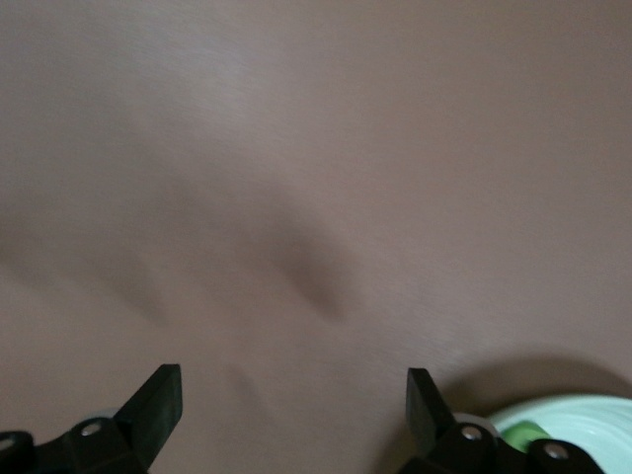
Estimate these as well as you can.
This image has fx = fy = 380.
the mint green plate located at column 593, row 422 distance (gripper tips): 17.1cm
